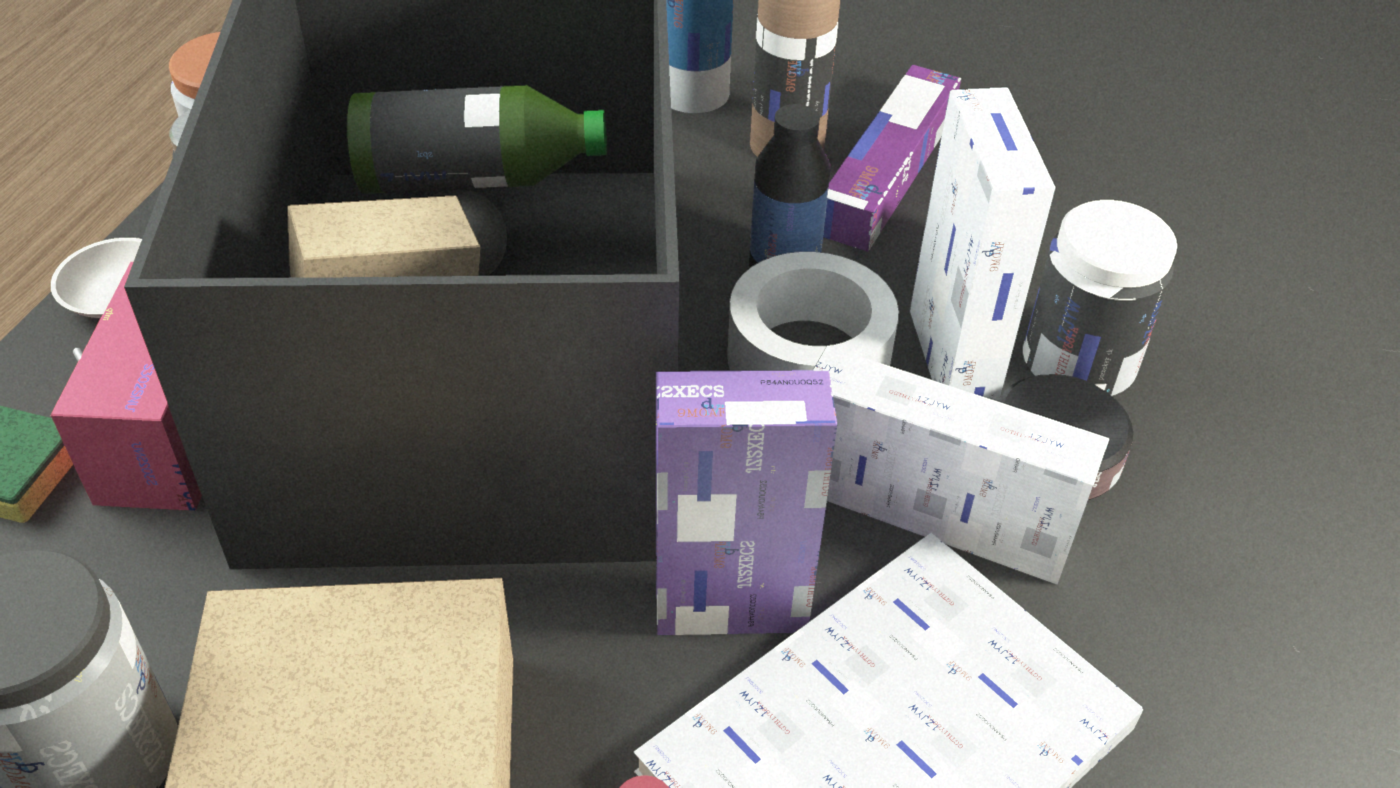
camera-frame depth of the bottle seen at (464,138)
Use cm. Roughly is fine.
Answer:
90 cm.
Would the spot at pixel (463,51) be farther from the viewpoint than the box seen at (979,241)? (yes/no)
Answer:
Yes.
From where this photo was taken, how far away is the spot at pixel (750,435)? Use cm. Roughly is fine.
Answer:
65 cm.
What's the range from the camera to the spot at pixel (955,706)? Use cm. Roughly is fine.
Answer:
72 cm.
